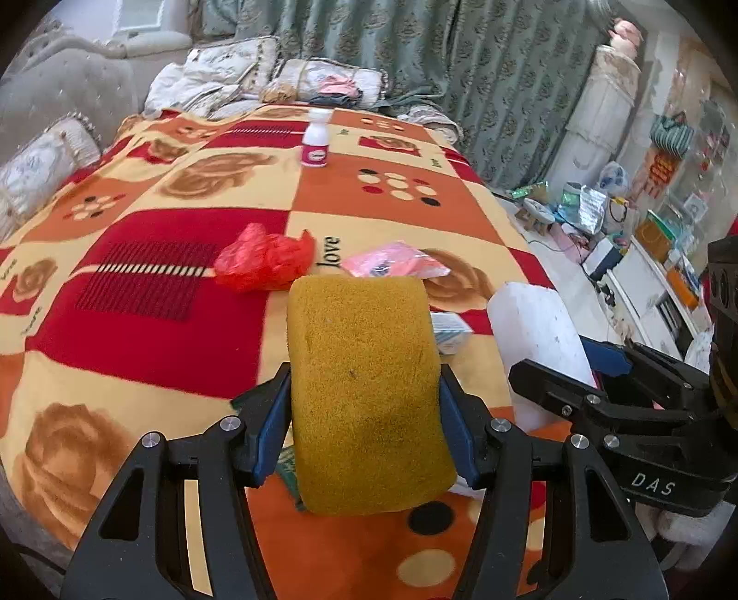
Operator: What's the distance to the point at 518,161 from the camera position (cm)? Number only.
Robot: 190.3
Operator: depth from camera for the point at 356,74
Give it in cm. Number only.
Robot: 121.0
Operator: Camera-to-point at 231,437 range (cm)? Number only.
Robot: 6.9
